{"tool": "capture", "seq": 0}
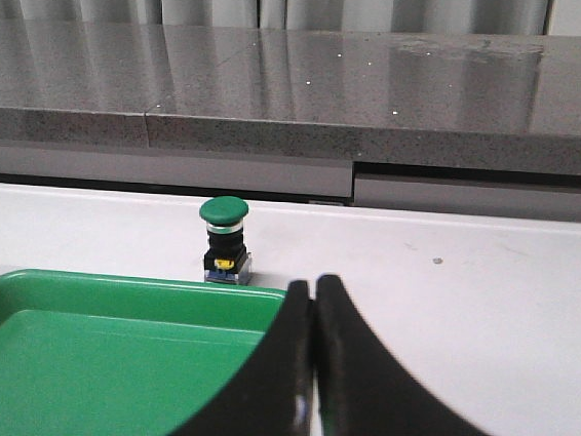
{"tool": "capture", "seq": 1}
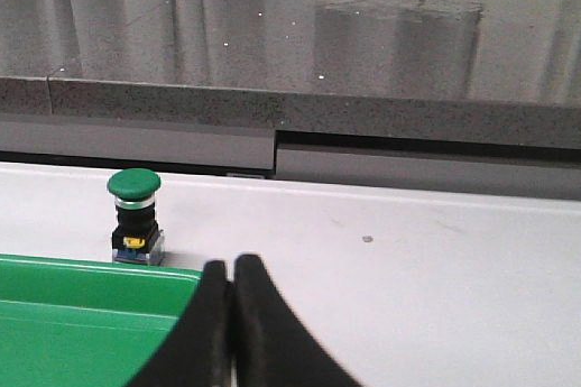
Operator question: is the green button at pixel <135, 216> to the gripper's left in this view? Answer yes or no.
yes

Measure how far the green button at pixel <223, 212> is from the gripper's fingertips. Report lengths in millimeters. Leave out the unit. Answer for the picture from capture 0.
283

